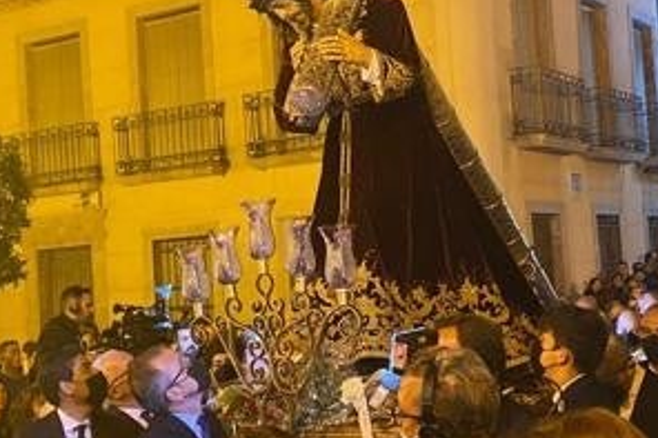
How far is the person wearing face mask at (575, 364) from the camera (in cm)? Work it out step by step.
Opposite edges: (565, 305), (583, 409)
True size ≈ 36.3 cm
Apparent size = sqrt((583 - 565)^2 + (409 - 305)^2) = 106 px
Focal length ≈ 1240 px
Depth = focal length * true size / apparent size = 1240 * 36.3 / 106 = 424.6 cm
